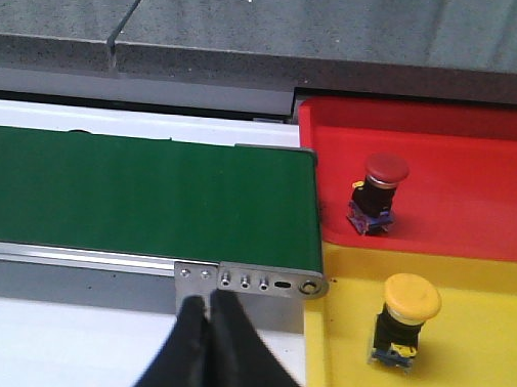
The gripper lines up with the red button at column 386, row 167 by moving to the right.
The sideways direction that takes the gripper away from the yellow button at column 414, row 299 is left.
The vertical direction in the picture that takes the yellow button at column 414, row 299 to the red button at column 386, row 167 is up.
